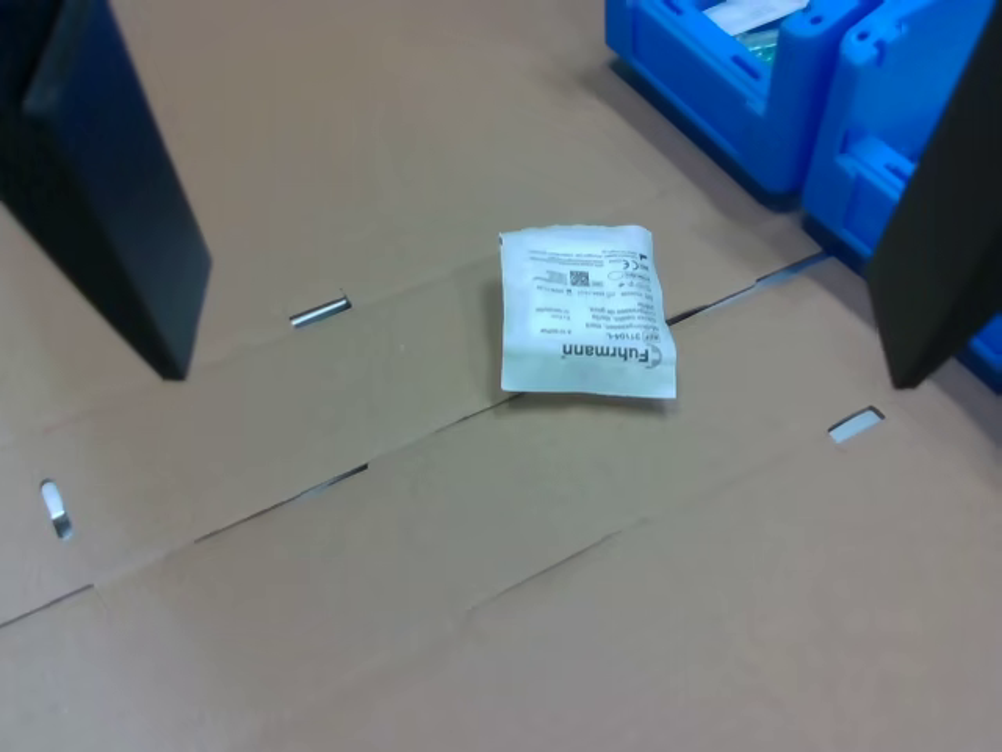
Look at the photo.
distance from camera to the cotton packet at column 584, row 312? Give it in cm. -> 40.0
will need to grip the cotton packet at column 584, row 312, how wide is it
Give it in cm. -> 6.9
